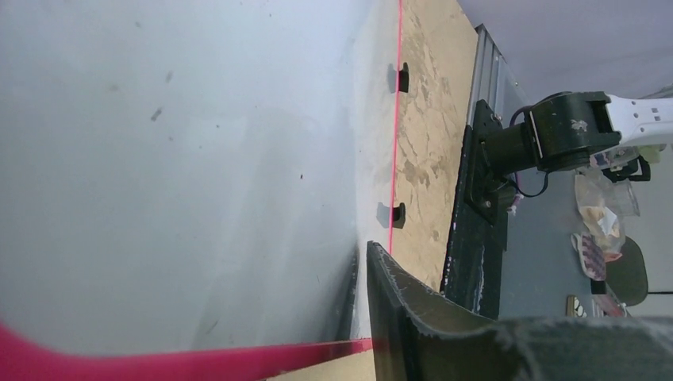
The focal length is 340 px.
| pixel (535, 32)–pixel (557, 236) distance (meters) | 0.38 |
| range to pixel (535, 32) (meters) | 0.62 |
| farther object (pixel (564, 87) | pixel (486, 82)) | pixel (564, 87) |
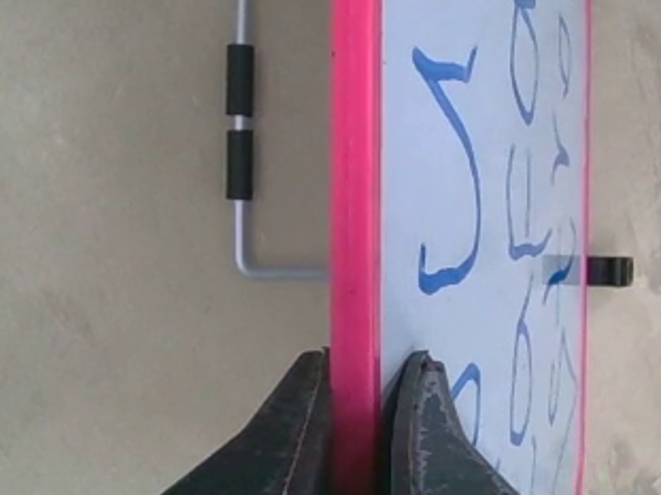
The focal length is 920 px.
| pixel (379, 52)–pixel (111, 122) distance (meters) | 0.22 |
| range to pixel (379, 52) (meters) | 0.13 |
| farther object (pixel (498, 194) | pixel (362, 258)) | pixel (498, 194) |
